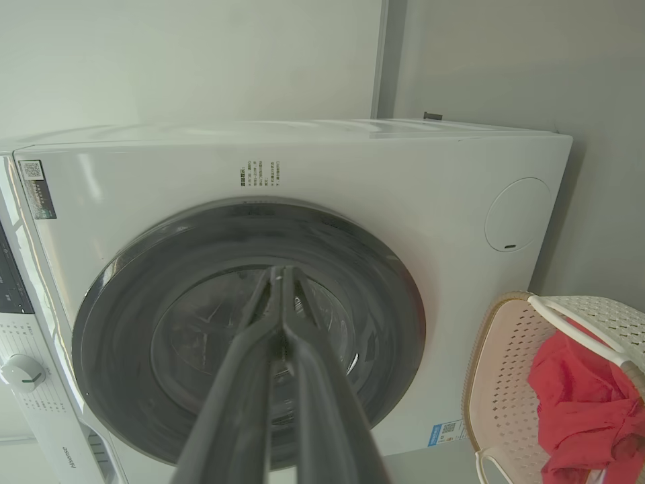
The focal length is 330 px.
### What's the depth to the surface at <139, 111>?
92.5 centimetres

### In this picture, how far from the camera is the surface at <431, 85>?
88.2 centimetres

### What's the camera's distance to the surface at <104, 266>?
40.3 centimetres

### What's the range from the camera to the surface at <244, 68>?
93.9 centimetres

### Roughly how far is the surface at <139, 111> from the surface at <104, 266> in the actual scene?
70.1 centimetres

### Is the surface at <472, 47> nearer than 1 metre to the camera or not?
yes

